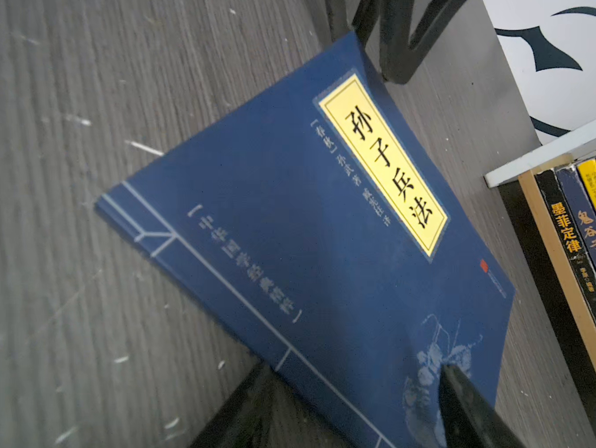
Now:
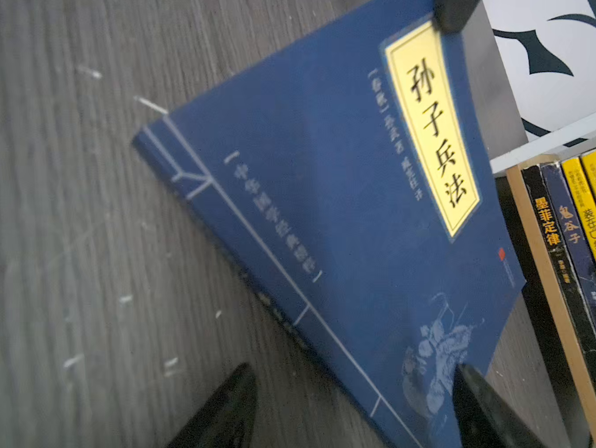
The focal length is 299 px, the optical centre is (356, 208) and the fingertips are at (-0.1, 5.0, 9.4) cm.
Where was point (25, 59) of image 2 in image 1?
[10, 114]
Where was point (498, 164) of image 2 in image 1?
[508, 170]
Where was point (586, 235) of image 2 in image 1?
out of view
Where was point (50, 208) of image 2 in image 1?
[38, 270]
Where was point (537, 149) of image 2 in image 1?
[553, 151]
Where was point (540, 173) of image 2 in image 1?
[555, 178]
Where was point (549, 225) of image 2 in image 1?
[568, 231]
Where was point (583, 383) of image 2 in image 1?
out of view
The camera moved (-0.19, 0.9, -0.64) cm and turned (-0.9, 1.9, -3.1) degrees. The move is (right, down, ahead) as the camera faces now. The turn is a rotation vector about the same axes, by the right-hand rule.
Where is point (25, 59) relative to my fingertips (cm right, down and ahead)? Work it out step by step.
Same point in image 1: (10, 114)
Lens distortion: small
Corrected for the turn = (10, 114) rotated by (0.9, -1.9, 3.1) degrees = (-10, 85)
Shift in x = -10 - 25 = -35 px
Pixels from centre = -10 - 356 = -366 px
Depth = (focal length * move right - pixels from centre * move ahead) / shift = (299 * (-0.19) - (-366) * (-0.64)) / (-35) = (-56.81 - 234.24) / (-35) = -291.05 / (-35) = 8.3 cm
Right of the camera ≈ -9.2 cm
Down from the camera ≈ -3.9 cm
Offset = (right, down, depth) - fingertips = (-9.2, -3.9, 8.3) - (-0.1, 5.0, 9.4) = (-9.1, -8.9, -1.1) cm
Between the fingers? no
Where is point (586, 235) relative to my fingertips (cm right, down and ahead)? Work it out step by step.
Same point in image 1: out of view, so can't triangulate
Estimated depth ≈ 23.3 cm
Right of the camera = (x - centre x) * depth / focal length = (586 - 356) * 23.3 / 299 = 17.9 cm
Down from the camera = (y - centre y) * depth / focal length = (235 - 208) * 23.3 / 299 = 2.1 cm
Offset = (right, down, depth) - fingertips = (17.9, 2.1, 23.3) - (-0.1, 5.0, 9.4) = (18.0, -2.9, 13.9) cm
Between the fingers? no
